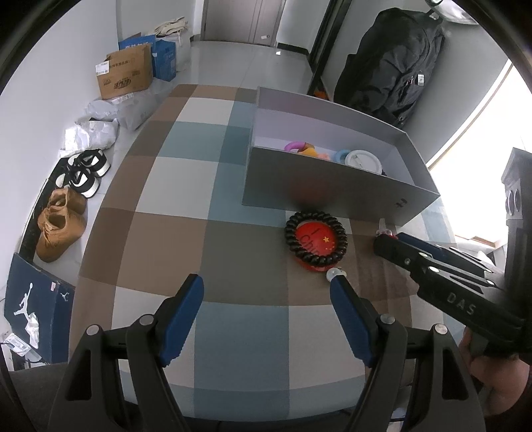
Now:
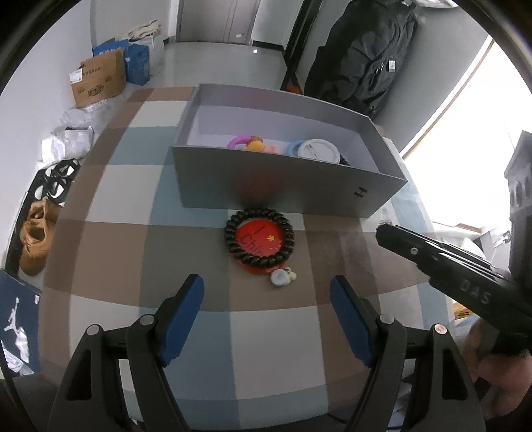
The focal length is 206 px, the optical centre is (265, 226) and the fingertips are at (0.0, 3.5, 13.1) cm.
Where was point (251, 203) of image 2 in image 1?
[306, 206]
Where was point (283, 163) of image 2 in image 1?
[337, 171]
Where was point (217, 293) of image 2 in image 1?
[276, 288]
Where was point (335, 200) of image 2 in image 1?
[376, 208]
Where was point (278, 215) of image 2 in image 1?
[332, 218]
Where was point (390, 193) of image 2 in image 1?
[424, 205]
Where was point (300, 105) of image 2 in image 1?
[346, 117]
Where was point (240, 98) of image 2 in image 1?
[296, 105]
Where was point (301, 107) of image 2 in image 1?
[346, 119]
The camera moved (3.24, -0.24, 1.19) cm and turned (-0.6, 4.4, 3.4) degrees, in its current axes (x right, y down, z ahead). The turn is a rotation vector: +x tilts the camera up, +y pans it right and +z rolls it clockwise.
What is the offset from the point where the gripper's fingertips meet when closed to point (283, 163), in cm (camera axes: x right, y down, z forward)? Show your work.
Match in image 1: (337, 171)
Lens distortion: too large to triangulate
Depth ≈ 12.1 cm
Right of the camera = (x − centre x) × depth / focal length = (283 − 265) × 12.1 / 206 = 1.1 cm
Down from the camera = (y − centre y) × depth / focal length = (163 − 226) × 12.1 / 206 = -3.7 cm
Offset = (right, down, depth) − fingertips = (1.1, -3.7, 12.1) − (0.0, 3.5, 13.1) = (1.1, -7.2, -1.0) cm
Between the fingers? no
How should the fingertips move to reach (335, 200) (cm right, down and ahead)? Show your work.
Match in image 1: (376, 208)
Lens distortion: too large to triangulate
Depth ≈ 16.1 cm
Right of the camera ≈ 5.7 cm
Down from the camera ≈ -2.1 cm
Offset = (right, down, depth) − fingertips = (5.7, -2.1, 16.1) − (0.0, 3.5, 13.1) = (5.7, -5.6, 3.0) cm
Between the fingers? no
